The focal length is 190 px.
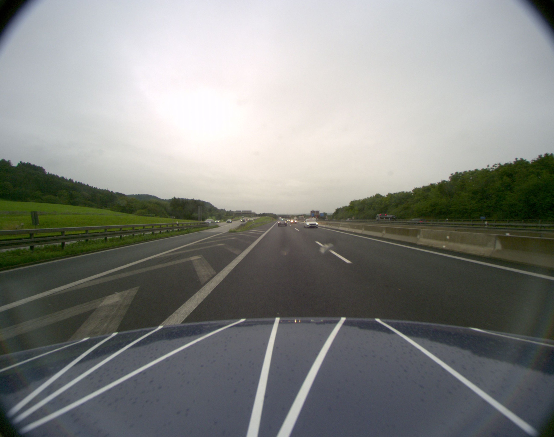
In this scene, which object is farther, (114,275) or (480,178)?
(480,178)

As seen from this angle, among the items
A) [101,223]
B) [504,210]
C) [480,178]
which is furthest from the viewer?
[480,178]

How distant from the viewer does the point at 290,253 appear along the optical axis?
9209mm

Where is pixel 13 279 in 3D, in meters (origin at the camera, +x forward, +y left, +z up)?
(5.98, 8.14, -1.82)

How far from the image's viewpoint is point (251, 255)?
348 inches

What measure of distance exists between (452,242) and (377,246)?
315 cm

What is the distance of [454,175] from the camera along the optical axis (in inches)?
2077

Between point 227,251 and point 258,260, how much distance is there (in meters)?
2.83

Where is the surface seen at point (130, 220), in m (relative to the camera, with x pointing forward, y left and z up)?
(41.57, 31.48, -0.04)

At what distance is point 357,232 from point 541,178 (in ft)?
131

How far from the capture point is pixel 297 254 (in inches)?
346

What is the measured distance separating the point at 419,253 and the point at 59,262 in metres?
15.5

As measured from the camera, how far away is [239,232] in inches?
986

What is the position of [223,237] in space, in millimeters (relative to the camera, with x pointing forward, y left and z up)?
(17805, 5002, -1540)

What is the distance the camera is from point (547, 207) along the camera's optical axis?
31.5 metres

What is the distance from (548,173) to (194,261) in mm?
60507

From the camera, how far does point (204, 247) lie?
1167 cm

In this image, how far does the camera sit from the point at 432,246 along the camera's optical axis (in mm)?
9157

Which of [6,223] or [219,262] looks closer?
[219,262]

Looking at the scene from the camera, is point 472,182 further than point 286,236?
Yes

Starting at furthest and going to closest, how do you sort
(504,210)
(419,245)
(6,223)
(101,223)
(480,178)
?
(480,178) → (504,210) → (101,223) → (6,223) → (419,245)

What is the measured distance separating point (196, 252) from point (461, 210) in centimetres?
6023

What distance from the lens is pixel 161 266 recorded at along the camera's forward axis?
7.19 meters
